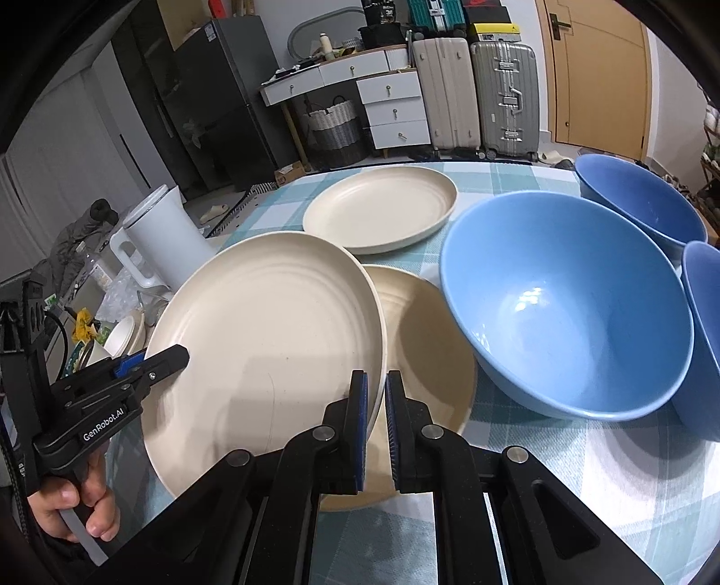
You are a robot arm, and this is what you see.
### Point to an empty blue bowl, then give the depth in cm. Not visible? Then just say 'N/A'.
(567,306), 20.0 cm

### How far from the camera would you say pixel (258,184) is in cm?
Approximately 203.4 cm.

